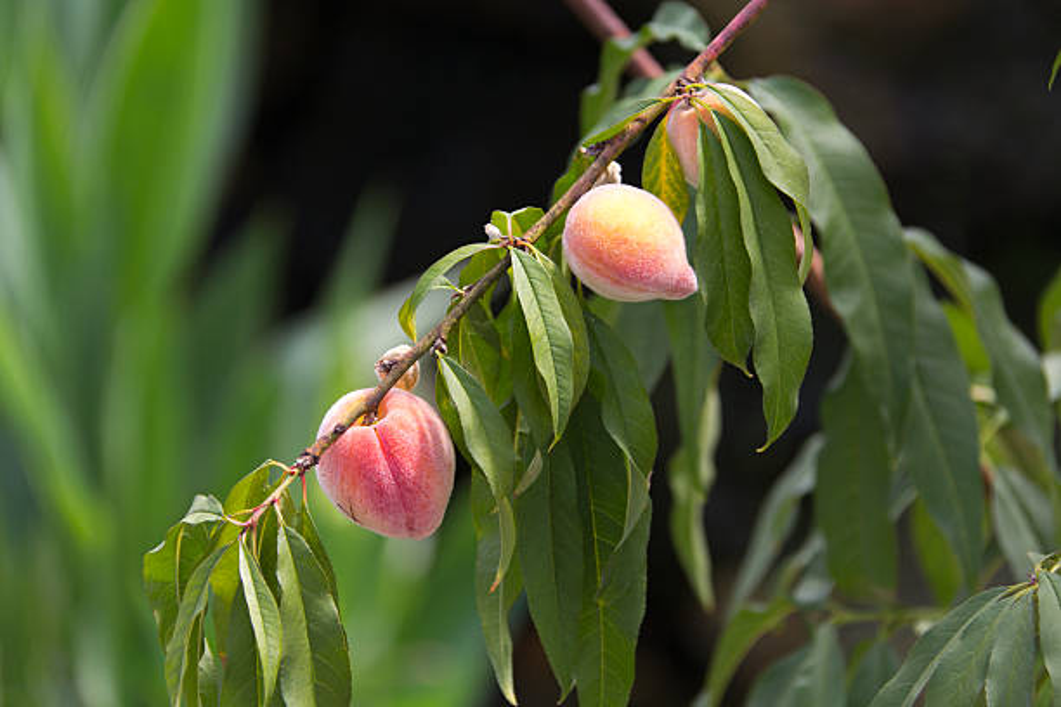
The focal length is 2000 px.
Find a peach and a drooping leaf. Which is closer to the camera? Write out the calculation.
Peach: at (389, 465), depth ≈ 61.1 cm
Drooping leaf: at (852, 236), depth ≈ 75.1 cm
Depths: 61.1 < 75.1
Closer: peach
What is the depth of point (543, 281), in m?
0.610
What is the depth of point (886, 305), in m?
0.752
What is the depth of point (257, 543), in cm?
62.5
